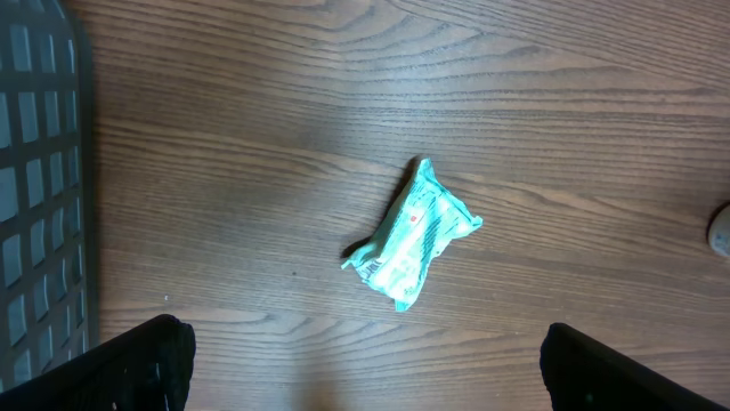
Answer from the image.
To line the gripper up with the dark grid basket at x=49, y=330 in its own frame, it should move 20cm to the left and 10cm down.
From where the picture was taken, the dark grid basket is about 24cm away.
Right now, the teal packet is 22cm from the gripper tips.
